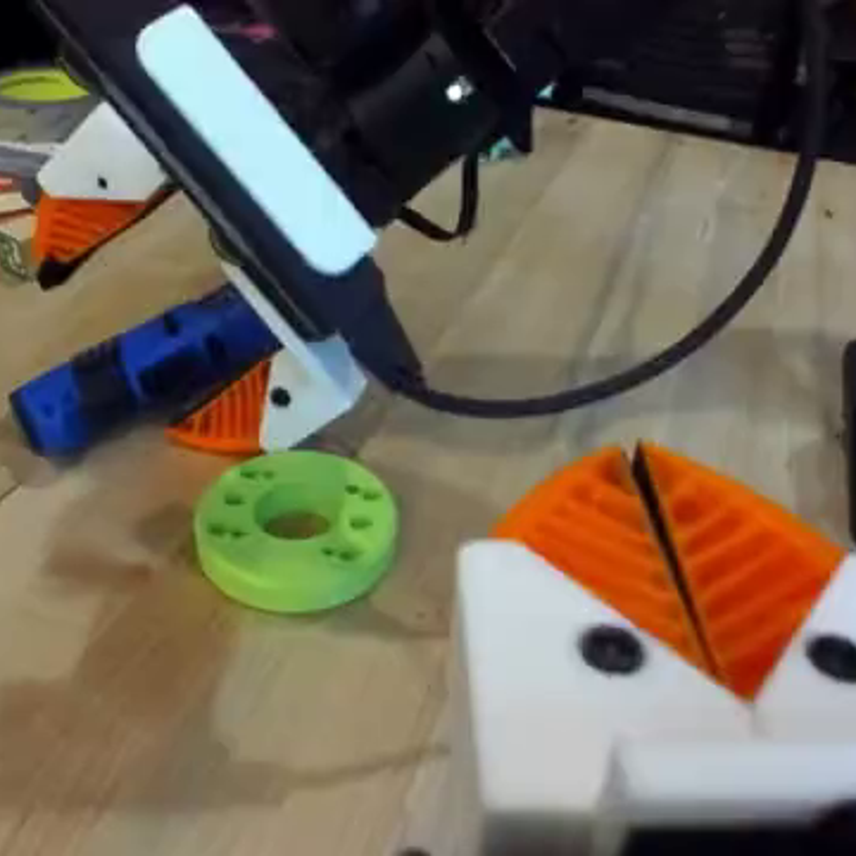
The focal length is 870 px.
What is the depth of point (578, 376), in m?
0.52
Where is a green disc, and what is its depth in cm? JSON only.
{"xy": [296, 521], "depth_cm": 39.7}
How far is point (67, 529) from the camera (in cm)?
38.9
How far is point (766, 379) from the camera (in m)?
0.53
